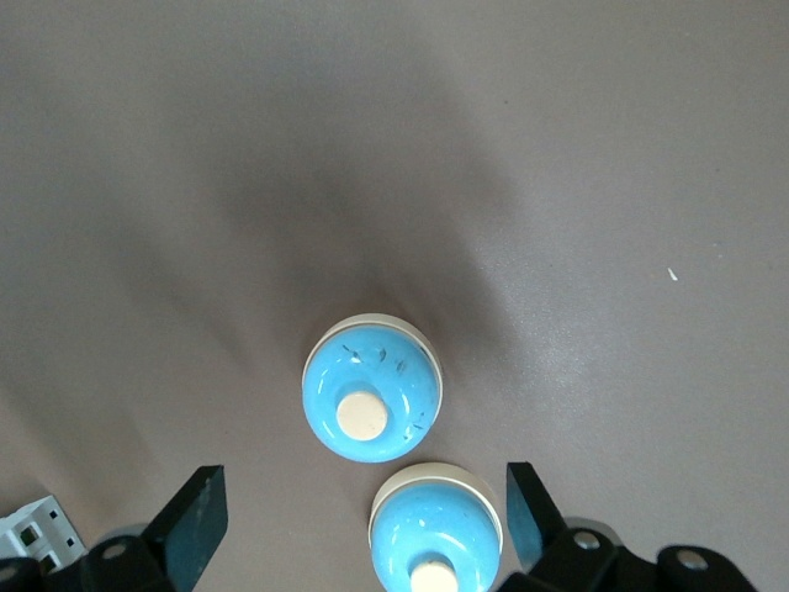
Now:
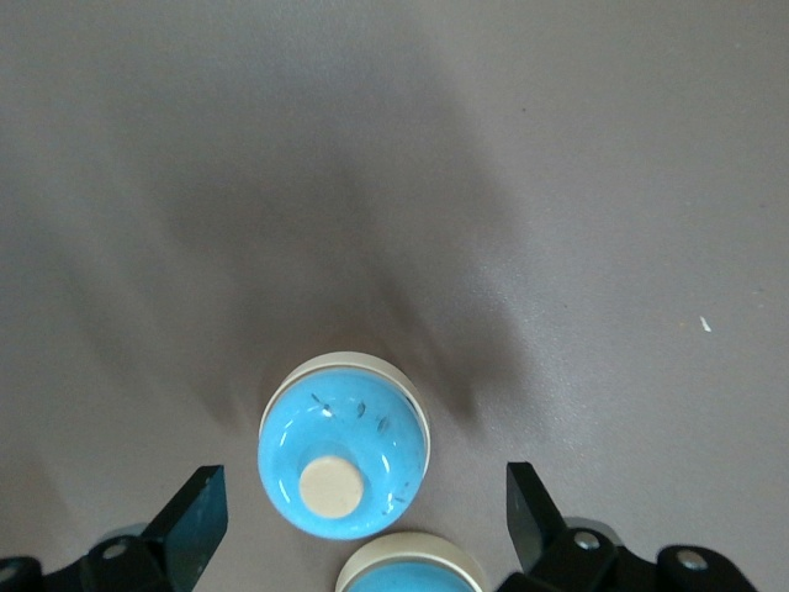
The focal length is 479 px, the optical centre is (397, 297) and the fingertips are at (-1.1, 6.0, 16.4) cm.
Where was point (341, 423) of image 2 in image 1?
[368, 367]
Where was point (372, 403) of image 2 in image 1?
[392, 350]
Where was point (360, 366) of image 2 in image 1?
[381, 323]
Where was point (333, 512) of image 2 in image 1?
[364, 435]
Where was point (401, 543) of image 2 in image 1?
[424, 469]
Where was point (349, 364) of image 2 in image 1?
[372, 322]
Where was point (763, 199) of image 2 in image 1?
[718, 164]
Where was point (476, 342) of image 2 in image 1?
[477, 300]
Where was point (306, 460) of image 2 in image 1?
[341, 396]
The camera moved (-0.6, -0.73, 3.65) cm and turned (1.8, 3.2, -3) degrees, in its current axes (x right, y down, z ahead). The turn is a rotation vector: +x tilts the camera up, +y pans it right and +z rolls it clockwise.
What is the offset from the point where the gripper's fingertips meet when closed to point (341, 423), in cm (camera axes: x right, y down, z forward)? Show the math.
In image 1: (368, 367)
Lens distortion: small
Without the rotation = (368, 367) rotated by (-1.8, -3.2, 3) degrees = (337, 381)
Shift in y = 381 - 423 = -42 px
Pixels from centre = 381 - 297 = 84 px
Depth = (focal length × move down - pixels from centre × move ahead) / shift = (479 × (-0.73) - 84 × 3.65) / (-42) = (-349.67 - 306.6) / (-42) = -656.27 / (-42) = 15.6 cm
Right of the camera = (x - centre x) × depth / focal length = (341 - 397) × 15.6 / 479 = -1.8 cm
Down from the camera = (y - centre y) × depth / focal length = (423 - 297) × 15.6 / 479 = 4.1 cm
Offset = (right, down, depth) - fingertips = (-1.8, 4.1, 15.6) - (-1.1, 6.0, 16.4) = (-0.7, -1.9, -0.8) cm
Between the fingers? no
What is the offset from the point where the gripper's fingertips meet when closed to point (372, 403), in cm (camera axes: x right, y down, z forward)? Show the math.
In image 1: (392, 350)
Lens distortion: small
Without the rotation = (392, 350) rotated by (-1.8, -3.2, 3) degrees = (362, 364)
Shift in y = 364 - 403 = -39 px
Pixels from centre = 364 - 297 = 67 px
Depth = (focal length × move down - pixels from centre × move ahead) / shift = (479 × (-0.73) - 67 × 3.65) / (-39) = (-349.67 - 244.55) / (-39) = -594.22 / (-39) = 15.2 cm
Right of the camera = (x - centre x) × depth / focal length = (372 - 397) × 15.2 / 479 = -0.8 cm
Down from the camera = (y - centre y) × depth / focal length = (403 - 297) × 15.2 / 479 = 3.4 cm
Offset = (right, down, depth) - fingertips = (-0.8, 3.4, 15.2) - (-1.1, 6.0, 16.4) = (0.3, -2.6, -1.2) cm
Between the fingers? no
